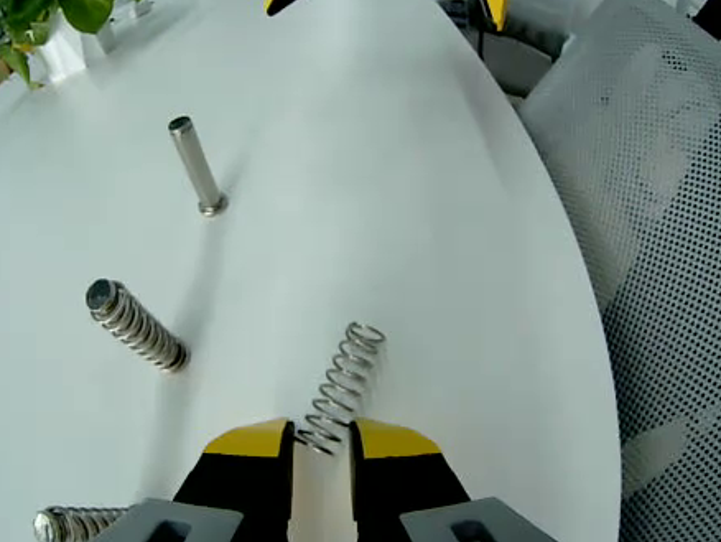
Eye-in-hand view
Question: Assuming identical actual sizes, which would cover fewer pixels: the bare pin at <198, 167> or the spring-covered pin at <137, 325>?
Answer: the bare pin

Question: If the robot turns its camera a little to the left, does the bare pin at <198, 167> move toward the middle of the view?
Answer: yes

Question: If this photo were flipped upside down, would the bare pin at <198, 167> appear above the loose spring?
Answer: no

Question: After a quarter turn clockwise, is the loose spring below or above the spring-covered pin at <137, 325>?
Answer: below

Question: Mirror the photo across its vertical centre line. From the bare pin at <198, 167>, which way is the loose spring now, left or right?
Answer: left

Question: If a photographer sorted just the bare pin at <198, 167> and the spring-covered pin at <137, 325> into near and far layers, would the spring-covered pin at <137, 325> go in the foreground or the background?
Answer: the foreground

